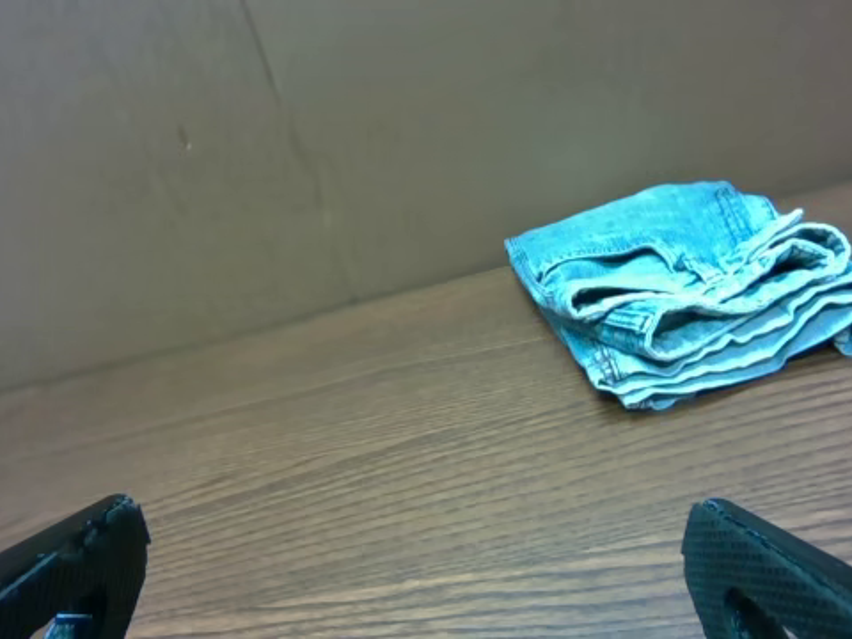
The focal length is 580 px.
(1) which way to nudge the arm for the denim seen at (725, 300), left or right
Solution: Right
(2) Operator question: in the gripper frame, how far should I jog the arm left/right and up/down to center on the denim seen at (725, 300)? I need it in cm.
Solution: Right 19.8 centimetres and down 7.2 centimetres
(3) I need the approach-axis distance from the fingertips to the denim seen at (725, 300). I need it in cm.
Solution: 26.9 centimetres
